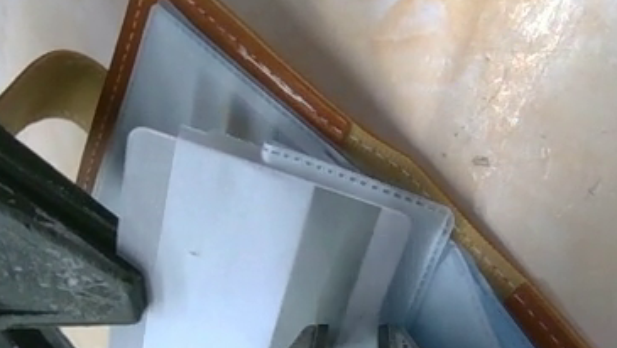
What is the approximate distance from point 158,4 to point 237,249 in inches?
2.21

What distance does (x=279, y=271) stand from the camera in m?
0.154

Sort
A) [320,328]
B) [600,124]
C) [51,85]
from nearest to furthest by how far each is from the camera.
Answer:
[600,124], [320,328], [51,85]

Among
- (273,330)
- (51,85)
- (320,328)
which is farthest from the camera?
(51,85)

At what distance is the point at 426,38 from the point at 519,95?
0.072 ft

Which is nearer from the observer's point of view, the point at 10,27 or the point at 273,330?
the point at 273,330

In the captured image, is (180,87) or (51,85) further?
(51,85)

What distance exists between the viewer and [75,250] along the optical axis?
0.478 ft

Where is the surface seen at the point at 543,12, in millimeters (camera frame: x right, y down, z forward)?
(38, -26, 116)

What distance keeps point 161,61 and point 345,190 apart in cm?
5.5

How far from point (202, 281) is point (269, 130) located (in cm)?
3.5

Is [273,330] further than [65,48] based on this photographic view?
No

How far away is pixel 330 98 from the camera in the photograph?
0.154m

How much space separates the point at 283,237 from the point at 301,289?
0.045 feet

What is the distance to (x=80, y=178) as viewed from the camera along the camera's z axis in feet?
0.646

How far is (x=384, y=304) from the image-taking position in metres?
0.151

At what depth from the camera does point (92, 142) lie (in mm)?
193

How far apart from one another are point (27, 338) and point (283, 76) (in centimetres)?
22.5

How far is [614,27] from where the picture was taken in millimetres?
108

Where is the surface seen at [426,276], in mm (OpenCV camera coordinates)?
(23, 20, 139)

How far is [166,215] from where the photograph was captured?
15.1cm

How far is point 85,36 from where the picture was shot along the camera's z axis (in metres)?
0.227

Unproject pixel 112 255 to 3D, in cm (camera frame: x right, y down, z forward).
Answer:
(-3.9, 1.7, 15.1)
